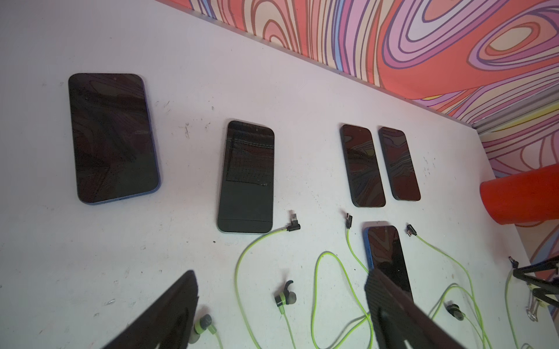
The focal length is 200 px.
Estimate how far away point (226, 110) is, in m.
0.294
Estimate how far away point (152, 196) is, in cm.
22.2
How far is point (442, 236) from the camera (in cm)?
38.6
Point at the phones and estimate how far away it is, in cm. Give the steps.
Position in the image: (111, 136)
Edges: (109, 73), (120, 199)
Span in pixels = sqrt((120 - 109)^2 + (199 - 73)^2) = 126 px
Actual span: about 14.9 cm
Depth = focal length * actual span / span in pixels = 200 * 14.9 / 126 = 23.7 cm
